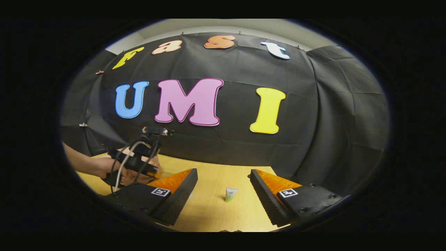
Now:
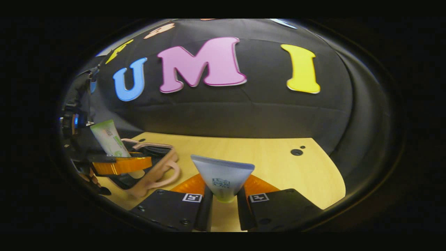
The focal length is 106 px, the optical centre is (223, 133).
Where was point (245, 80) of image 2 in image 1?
[218, 123]
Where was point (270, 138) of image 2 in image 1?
[234, 166]
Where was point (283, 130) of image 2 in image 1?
[246, 161]
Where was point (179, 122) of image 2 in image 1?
[165, 145]
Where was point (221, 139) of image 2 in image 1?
[196, 163]
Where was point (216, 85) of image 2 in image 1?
[197, 124]
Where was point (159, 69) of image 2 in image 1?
[156, 98]
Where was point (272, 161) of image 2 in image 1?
[231, 183]
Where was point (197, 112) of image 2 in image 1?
[179, 141]
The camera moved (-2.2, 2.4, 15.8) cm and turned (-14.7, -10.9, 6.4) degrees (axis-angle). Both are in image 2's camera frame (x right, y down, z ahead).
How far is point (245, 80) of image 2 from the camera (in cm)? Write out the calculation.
Match in image 1: (218, 123)
Lens distortion: too large to triangulate
Depth ≈ 33.9 cm
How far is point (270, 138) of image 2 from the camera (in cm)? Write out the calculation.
Match in image 1: (234, 166)
Lens distortion: too large to triangulate
Depth ≈ 49.2 cm
